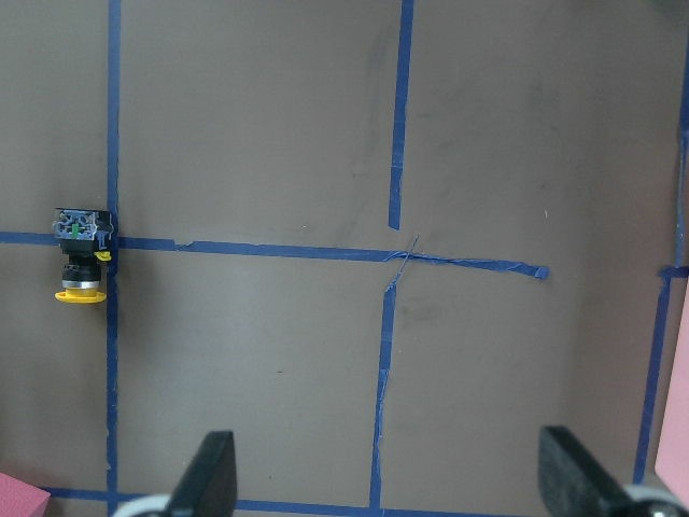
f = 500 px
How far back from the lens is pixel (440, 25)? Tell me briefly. The photo places pixel (440, 25) at a depth of 0.406 meters.
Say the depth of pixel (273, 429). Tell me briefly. Pixel (273, 429) lies at roughly 0.447 meters from the camera.
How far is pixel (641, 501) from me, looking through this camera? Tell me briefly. The photo places pixel (641, 501) at a depth of 0.106 meters.
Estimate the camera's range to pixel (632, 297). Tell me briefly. The photo places pixel (632, 297) at a depth of 0.427 meters.
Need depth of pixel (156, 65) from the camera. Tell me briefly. Pixel (156, 65) lies at roughly 0.414 meters from the camera.
